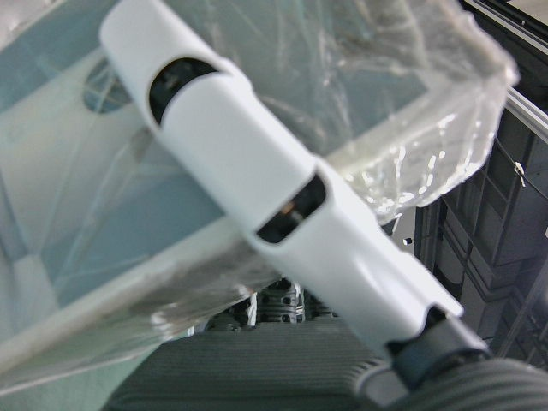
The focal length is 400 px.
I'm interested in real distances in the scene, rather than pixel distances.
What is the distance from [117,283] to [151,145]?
0.037m

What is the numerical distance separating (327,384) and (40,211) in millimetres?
97

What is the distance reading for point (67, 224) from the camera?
115 mm

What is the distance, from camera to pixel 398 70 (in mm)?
98

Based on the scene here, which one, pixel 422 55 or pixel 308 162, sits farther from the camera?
pixel 422 55

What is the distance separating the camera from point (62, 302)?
0.367ft

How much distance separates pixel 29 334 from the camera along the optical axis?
11.1cm

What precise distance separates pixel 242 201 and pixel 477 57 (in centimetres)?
6.8

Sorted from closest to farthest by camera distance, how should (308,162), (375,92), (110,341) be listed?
(308,162), (375,92), (110,341)

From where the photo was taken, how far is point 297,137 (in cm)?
9.7

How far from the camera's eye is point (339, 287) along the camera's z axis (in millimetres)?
79

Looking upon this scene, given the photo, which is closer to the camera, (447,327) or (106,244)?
(447,327)

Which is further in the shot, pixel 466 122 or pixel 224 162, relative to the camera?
pixel 466 122

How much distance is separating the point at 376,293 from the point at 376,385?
18mm

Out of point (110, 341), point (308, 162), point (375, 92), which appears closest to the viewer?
point (308, 162)

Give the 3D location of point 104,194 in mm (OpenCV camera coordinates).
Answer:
(-47, -4, 108)

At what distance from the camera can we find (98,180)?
11.2 cm

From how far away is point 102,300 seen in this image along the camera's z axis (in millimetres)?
104

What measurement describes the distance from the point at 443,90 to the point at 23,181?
0.405 feet

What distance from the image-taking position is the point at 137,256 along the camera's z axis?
0.104 meters

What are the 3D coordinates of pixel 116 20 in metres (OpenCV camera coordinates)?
(-0.037, -0.043, 0.091)

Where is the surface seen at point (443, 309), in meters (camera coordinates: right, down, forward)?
(0.035, 0.021, 0.082)
